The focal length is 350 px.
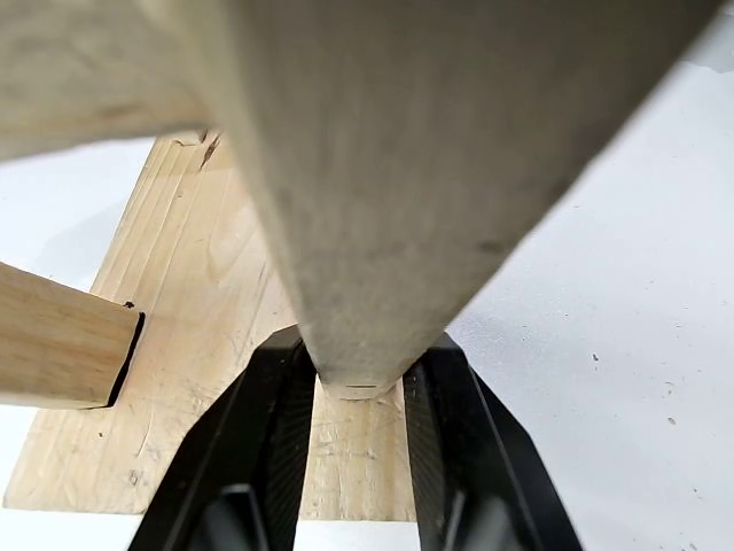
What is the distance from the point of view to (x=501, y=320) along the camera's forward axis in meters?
0.16

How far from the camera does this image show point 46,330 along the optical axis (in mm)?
130

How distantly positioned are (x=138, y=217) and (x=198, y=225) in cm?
4.6

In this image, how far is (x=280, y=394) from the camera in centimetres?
6.3

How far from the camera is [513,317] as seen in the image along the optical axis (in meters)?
0.16

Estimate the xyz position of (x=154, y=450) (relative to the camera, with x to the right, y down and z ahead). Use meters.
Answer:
(-0.077, 0.054, 0.127)

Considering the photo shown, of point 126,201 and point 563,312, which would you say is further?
point 126,201

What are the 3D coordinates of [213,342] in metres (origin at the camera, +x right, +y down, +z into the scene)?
(-0.063, 0.017, 0.144)

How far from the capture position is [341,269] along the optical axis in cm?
4.3

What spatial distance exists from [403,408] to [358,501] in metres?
0.03

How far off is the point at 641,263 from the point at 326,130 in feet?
0.62

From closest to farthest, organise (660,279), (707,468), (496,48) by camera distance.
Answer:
(496,48), (707,468), (660,279)

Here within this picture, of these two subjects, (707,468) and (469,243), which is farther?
(707,468)

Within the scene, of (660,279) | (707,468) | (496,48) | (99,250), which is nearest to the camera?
(496,48)

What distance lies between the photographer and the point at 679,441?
4.92 inches

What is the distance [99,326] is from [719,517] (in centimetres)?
23.6

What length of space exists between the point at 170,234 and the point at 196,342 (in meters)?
0.07

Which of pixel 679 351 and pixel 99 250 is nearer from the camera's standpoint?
pixel 679 351

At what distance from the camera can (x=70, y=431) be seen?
141 mm

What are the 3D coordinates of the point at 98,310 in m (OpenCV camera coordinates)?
(-0.109, 0.004, 0.142)

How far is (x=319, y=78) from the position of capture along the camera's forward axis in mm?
23

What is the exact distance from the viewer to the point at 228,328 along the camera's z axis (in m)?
0.15

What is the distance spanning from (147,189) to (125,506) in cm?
16.5
